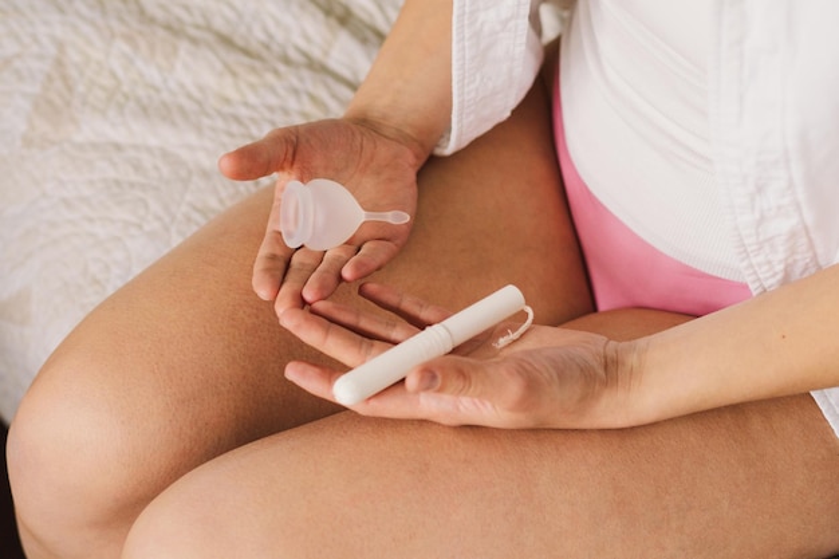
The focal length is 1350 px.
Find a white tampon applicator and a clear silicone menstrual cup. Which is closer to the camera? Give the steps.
White tampon applicator: at (426, 346), depth ≈ 66.8 cm
Clear silicone menstrual cup: at (325, 215), depth ≈ 73.9 cm
Comparison: 66.8 < 73.9
Closer: white tampon applicator
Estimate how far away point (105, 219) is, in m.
0.93
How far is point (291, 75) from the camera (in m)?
1.01
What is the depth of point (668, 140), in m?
0.76
